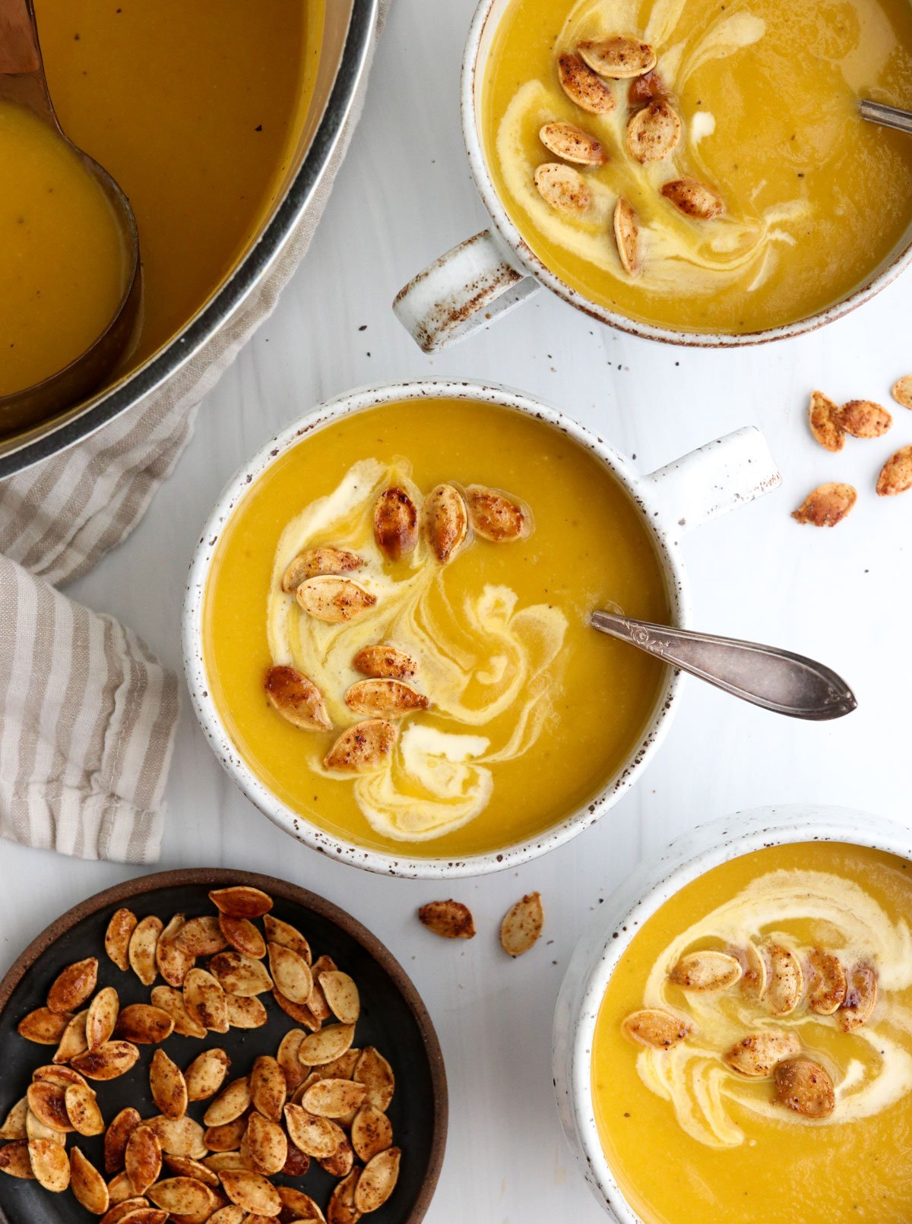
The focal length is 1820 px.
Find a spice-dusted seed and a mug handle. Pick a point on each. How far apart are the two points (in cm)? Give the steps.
Spice-dusted seed: pixel (617, 56), depth ≈ 43.6 cm
Mug handle: pixel (462, 292), depth ≈ 42.3 cm
Gap in the image plane ≈ 7.0 cm
Depth gap = 43.6 - 42.3 = 1.3 cm
Distance = sqrt(gap in the image plane^2 + depth gap^2) = sqrt(7.0^2 + 1.3^2) = 7.1 cm
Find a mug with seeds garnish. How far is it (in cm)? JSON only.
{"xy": [440, 621], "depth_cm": 43.8}
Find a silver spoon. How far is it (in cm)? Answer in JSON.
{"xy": [741, 668], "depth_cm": 43.4}
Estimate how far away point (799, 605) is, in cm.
49.4
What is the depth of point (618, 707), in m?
0.44
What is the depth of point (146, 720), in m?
0.48
